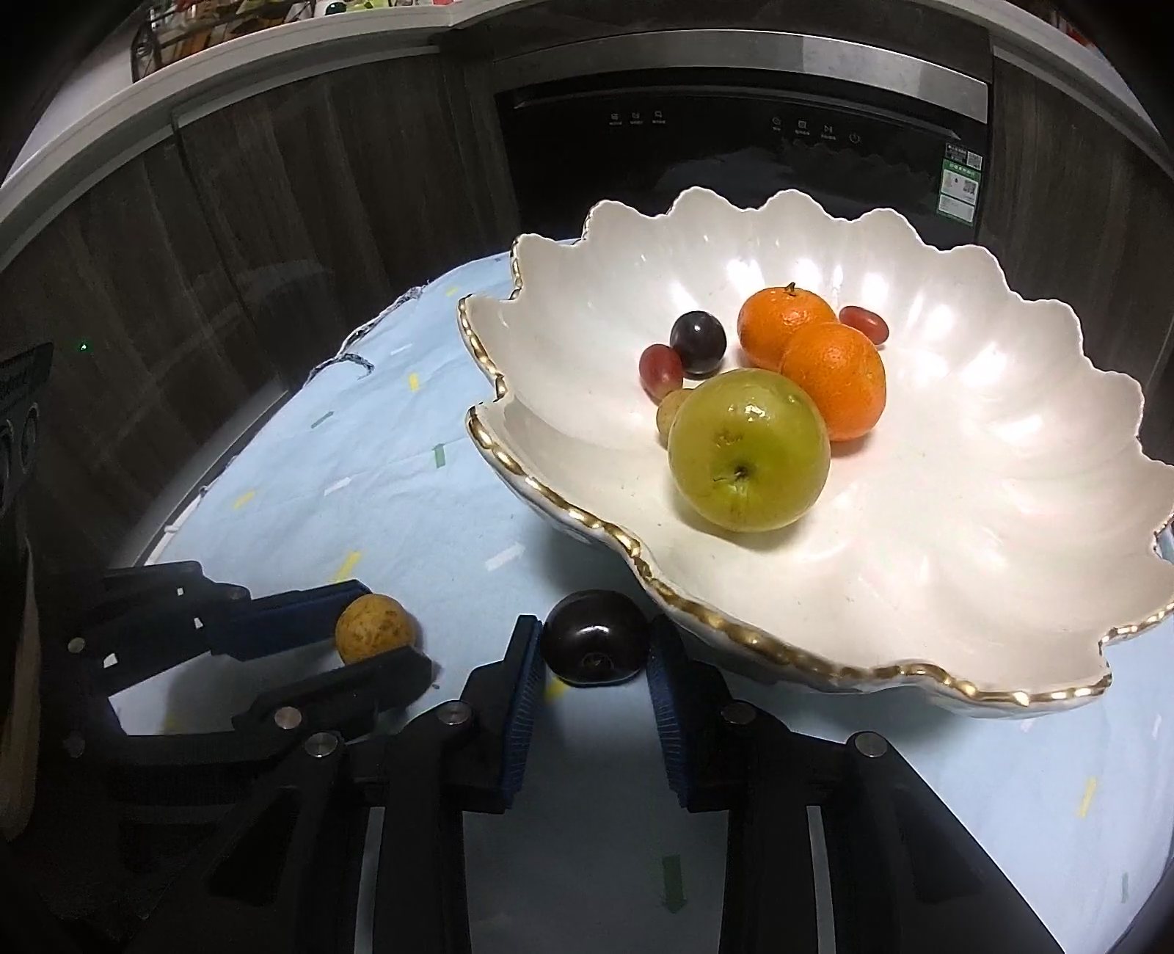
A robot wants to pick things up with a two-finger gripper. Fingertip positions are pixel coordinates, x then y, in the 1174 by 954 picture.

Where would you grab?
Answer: [[632, 423], [874, 543]]

